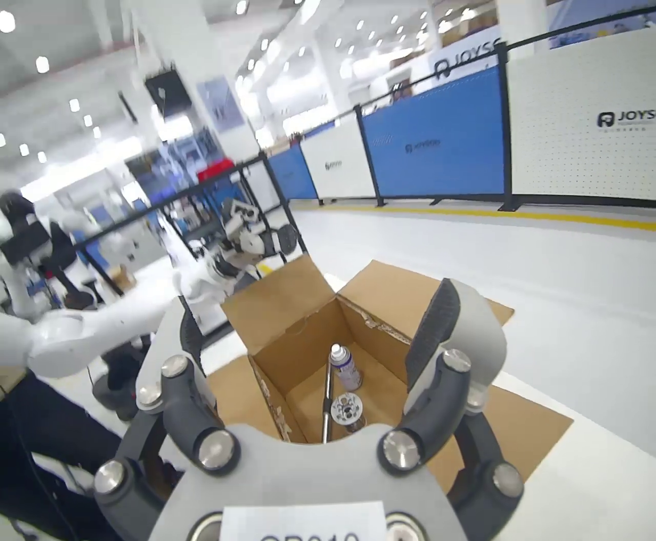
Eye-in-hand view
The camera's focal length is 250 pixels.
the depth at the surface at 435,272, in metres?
1.73 m
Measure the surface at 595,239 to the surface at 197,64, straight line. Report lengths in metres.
3.79 m
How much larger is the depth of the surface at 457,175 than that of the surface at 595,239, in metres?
0.90 m
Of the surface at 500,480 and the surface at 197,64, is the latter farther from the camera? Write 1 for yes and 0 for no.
1
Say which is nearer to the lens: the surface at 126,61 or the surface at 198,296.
the surface at 198,296
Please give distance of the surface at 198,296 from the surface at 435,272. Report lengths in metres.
1.58 m
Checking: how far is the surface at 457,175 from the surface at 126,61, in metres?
5.33 m
